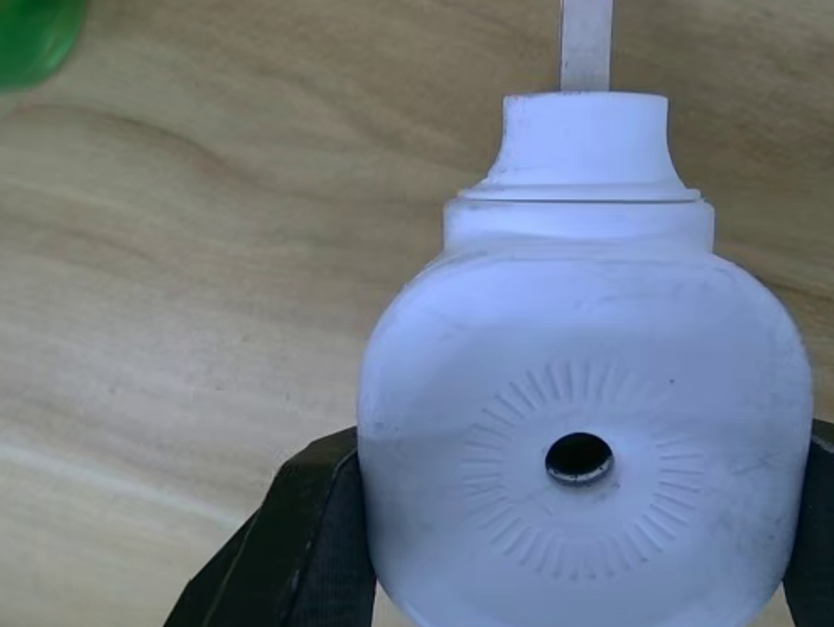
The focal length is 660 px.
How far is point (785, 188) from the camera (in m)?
0.11
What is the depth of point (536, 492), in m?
0.08
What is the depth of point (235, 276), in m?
0.12
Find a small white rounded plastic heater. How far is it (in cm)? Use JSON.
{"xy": [584, 409], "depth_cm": 8.0}
